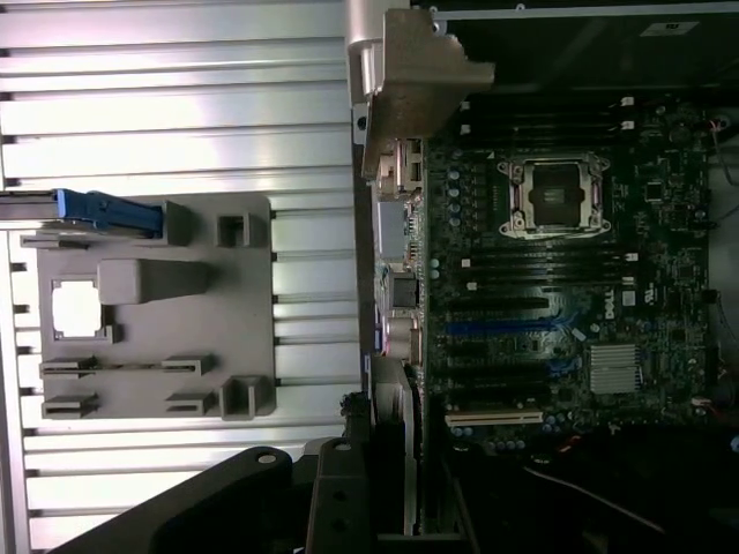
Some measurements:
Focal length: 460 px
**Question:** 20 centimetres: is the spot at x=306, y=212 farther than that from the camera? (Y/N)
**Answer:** Y

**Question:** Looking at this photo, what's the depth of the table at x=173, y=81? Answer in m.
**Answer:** 0.42 metres

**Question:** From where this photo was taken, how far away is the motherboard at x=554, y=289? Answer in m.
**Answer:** 0.41 metres

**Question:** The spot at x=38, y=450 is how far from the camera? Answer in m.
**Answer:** 0.44 metres

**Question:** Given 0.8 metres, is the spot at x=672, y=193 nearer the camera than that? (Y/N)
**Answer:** Y

